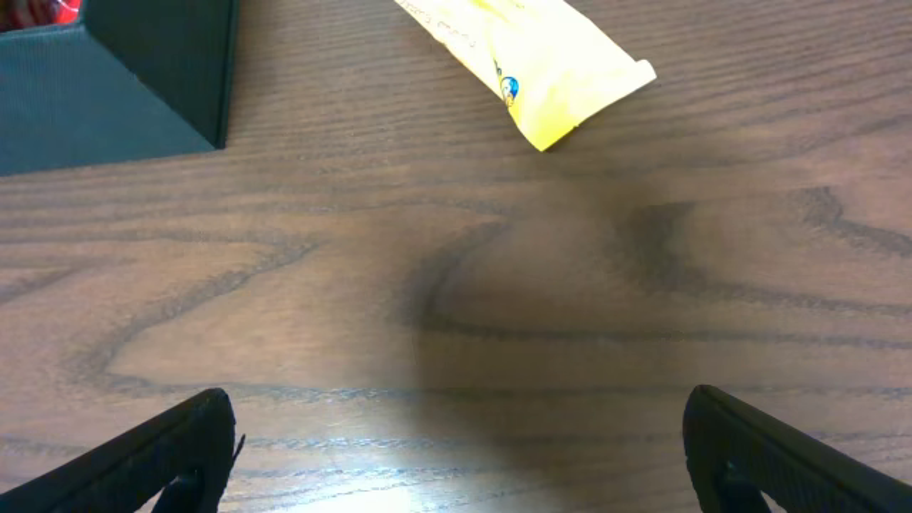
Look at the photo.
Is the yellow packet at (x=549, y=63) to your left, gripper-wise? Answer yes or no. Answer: no
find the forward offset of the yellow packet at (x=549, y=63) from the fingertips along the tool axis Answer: 13.0 cm or so.
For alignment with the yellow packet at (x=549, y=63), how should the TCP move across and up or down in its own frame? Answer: You'd move 3.9 cm right and 6.4 cm up.
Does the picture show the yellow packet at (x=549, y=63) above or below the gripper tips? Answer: In the picture, the yellow packet at (x=549, y=63) is above the gripper tips.
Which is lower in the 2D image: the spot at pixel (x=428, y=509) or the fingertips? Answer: The spot at pixel (x=428, y=509) is lower in the 2D image.
